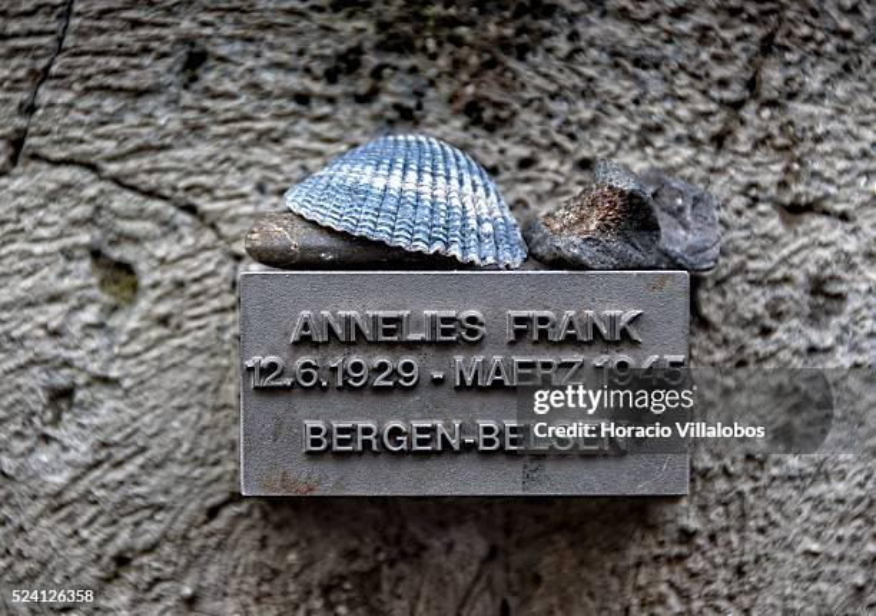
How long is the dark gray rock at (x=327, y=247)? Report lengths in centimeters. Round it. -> 5 cm.
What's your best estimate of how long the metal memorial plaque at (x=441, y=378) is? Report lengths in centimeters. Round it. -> 10 cm.
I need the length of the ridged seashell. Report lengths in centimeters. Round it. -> 5 cm.
